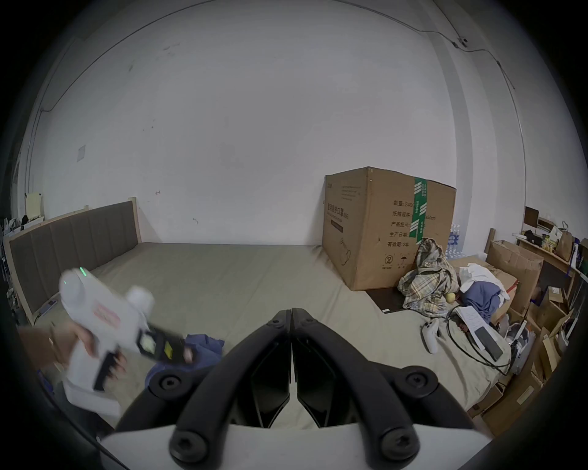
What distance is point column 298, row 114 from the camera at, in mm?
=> It's roughly 979 mm from the lens.
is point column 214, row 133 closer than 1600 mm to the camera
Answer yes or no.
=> yes
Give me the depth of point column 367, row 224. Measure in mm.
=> Somewhere near 602 mm.
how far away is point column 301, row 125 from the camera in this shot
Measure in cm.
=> Close to 100.4 cm.
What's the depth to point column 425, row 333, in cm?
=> Around 38.4 cm.
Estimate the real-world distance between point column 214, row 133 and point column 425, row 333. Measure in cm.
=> About 149.8 cm apart.
